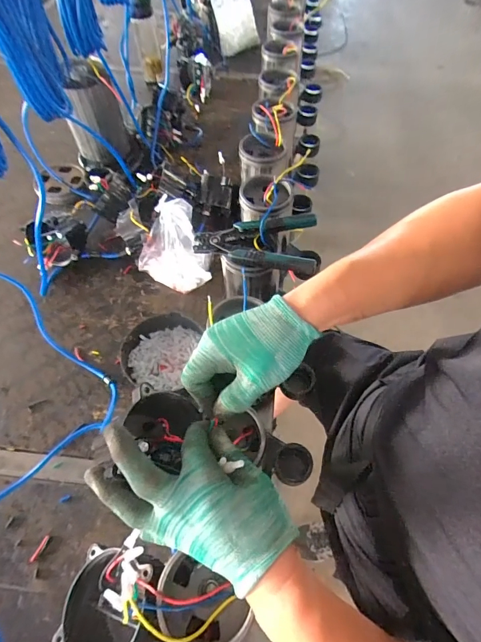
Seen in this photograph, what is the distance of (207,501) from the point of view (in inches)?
10.92

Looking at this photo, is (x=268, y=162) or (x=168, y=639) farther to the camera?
(x=268, y=162)

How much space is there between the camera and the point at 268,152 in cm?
67.0

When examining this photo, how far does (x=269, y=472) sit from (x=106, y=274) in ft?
1.639

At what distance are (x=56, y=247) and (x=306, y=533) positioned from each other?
1.090m

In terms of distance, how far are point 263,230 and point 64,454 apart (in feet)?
1.498

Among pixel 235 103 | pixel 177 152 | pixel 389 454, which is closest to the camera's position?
pixel 389 454

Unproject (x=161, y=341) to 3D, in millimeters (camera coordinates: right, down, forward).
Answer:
(-139, 37, 648)

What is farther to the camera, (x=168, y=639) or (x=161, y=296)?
(x=161, y=296)

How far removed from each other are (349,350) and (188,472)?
40.3 cm

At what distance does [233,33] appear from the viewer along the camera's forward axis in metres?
1.229

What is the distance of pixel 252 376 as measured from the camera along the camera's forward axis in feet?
1.004

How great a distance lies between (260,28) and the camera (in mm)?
1270

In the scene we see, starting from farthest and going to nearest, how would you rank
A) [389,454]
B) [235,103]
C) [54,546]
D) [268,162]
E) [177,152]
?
[235,103]
[177,152]
[268,162]
[54,546]
[389,454]

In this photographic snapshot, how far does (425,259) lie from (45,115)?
0.560 metres

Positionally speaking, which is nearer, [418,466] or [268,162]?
[418,466]

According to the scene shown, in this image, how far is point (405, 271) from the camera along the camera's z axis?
12.91 inches

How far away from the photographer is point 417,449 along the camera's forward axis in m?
0.282

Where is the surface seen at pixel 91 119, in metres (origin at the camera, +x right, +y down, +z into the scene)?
(-0.310, -0.421, 0.775)

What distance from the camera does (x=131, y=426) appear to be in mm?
377

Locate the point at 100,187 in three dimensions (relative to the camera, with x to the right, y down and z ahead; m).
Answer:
(-0.279, -0.266, 0.738)

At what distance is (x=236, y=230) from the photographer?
0.534 meters

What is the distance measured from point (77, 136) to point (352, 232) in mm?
1476
